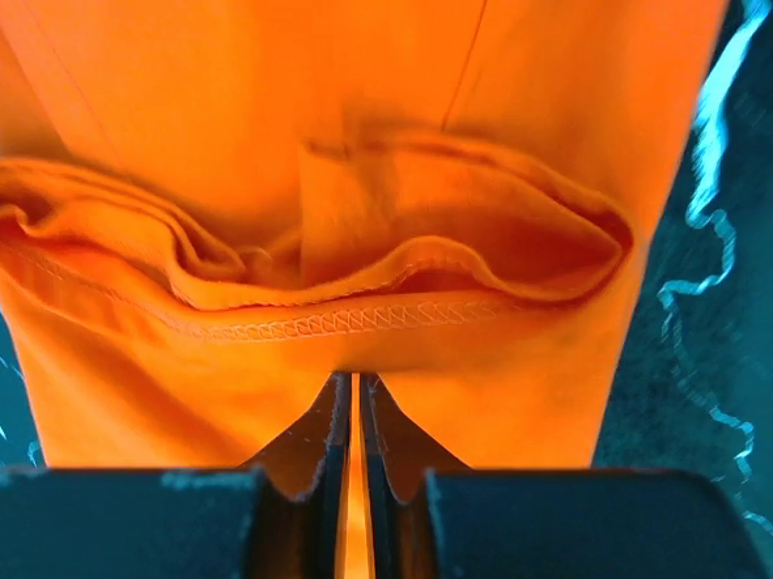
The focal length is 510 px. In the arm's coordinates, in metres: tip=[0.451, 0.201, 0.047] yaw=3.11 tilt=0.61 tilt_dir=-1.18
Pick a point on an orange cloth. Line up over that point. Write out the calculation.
Orange cloth: pixel (240, 199)
Going straight down, the gripper lands at: (356, 379)
Offset right in the picture ≈ -0.041 m
Offset up in the picture ≈ 0.051 m
Picture right, in the arm's axes = (cos(yaw), sin(yaw)) = (cos(3.11), sin(3.11)) = (-1.000, 0.032)
Picture up, in the arm's axes = (-sin(yaw), cos(yaw)) = (-0.032, -1.000)
Move = offset right × picture right + offset up × picture up = -0.041 × (-1.000, 0.032) + 0.051 × (-0.032, -1.000) = (0.039, -0.052) m
Target = tip + move = (0.451, 0.201) + (0.039, -0.052) = (0.490, 0.149) m
Distance to move = √(0.039² + (-0.052)²) = 0.065 m
Lined up before the move (within 0.02 m)? 0.065 ≥ 0.02, so no
